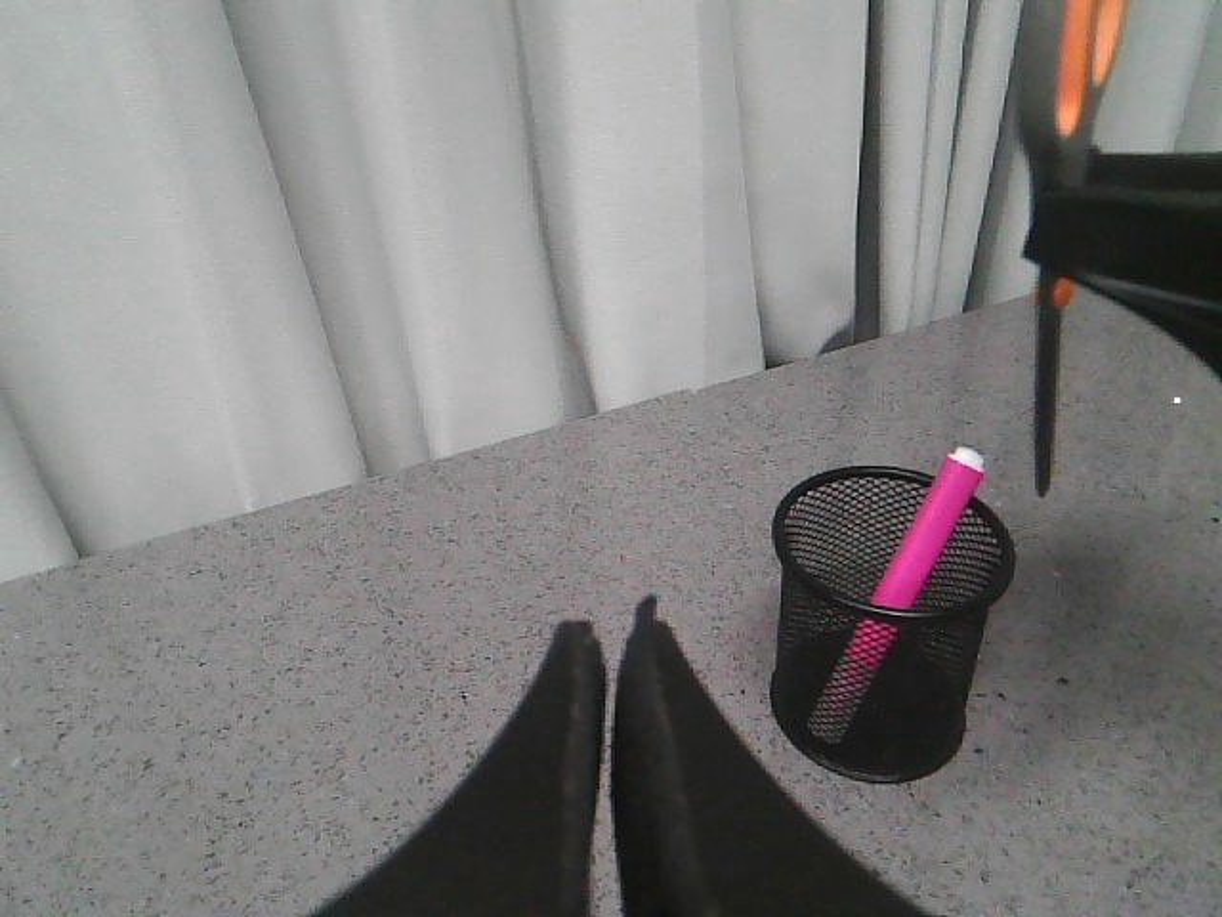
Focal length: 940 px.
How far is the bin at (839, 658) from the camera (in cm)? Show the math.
Actual size ≈ 12.4 cm
Opposite edges: (890, 778), (894, 469)
Size in the image = √((894 - 890)² + (778 - 469)²) = 309 px
Depth = focal length · actual size / size in the image = 940 · 12.4 / 309 = 37.7 cm
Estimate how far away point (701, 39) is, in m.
0.517
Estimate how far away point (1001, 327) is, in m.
0.699
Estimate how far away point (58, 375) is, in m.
0.491
